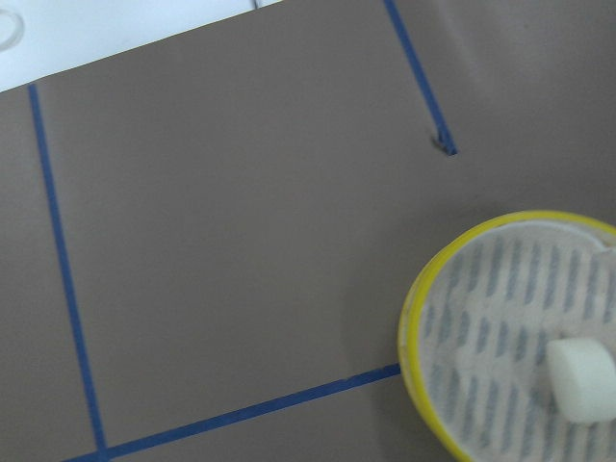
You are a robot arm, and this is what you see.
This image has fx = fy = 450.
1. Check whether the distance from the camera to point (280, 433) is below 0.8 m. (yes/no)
Yes.
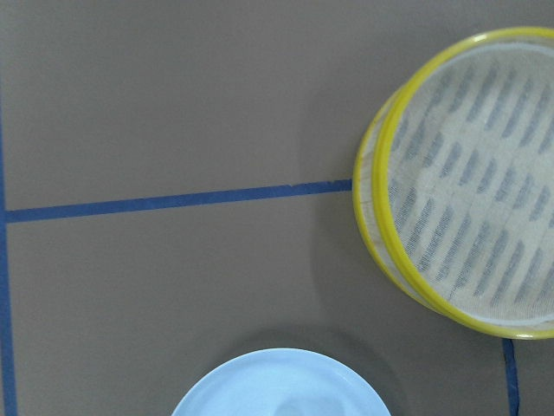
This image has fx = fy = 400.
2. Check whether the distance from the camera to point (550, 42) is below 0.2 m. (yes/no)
No.
